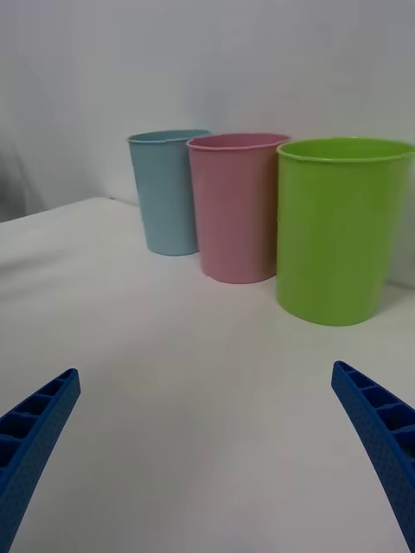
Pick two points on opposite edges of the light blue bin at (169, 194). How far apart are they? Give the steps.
Actual size: about 26.5 cm
Opposite edges: (169, 130), (169, 255)
Size in the image = 255 - 130 = 125 px
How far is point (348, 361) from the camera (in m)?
0.399
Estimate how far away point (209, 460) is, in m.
0.306
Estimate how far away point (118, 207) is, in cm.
100.1
